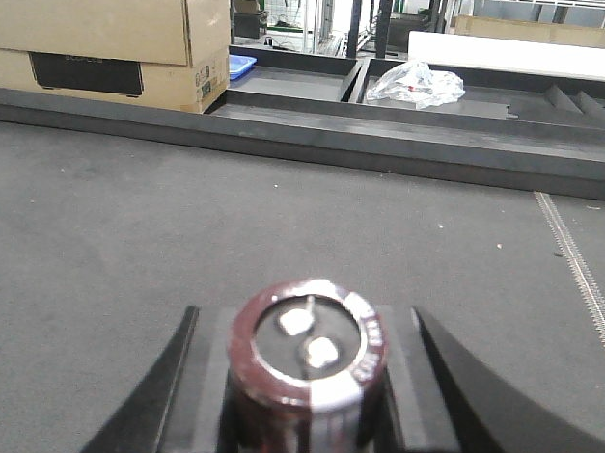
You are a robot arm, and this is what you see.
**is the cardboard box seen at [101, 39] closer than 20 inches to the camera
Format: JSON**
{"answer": false}

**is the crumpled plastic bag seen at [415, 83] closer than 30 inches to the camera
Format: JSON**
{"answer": false}

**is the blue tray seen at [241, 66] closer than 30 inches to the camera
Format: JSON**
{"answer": false}

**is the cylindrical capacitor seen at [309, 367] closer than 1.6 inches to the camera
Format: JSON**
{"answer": false}

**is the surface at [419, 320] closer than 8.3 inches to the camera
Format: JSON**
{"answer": true}

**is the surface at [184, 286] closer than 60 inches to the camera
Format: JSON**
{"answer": true}

